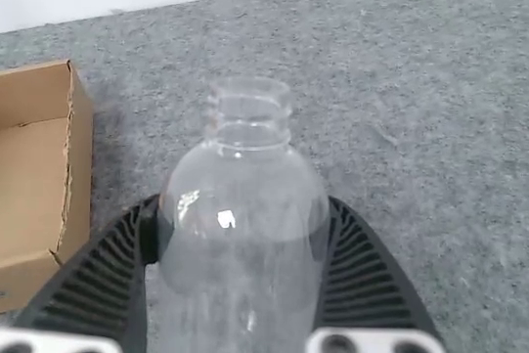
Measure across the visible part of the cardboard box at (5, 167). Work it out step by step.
Physical size ≈ 16.1 cm
Endpoints: (5, 71), (5, 310)
Size in the image = 310 − 71 = 239 px
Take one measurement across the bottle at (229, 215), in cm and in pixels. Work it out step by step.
Physical size ≈ 4.4 cm
Endpoints: (158, 215), (328, 215)
Size in the image = 328 − 158 = 170 px
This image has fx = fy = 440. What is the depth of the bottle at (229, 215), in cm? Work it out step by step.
Distance from the camera = focal length × physical size / size in the image = 440 × 4.4 / 170 = 11.4 cm
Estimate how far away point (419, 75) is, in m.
0.36
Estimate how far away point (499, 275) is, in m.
0.25
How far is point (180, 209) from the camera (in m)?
0.11
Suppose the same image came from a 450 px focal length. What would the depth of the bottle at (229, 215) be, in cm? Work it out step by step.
Distance from the camera = focal length × physical size / size in the image = 450 × 4.4 / 170 = 11.6 cm
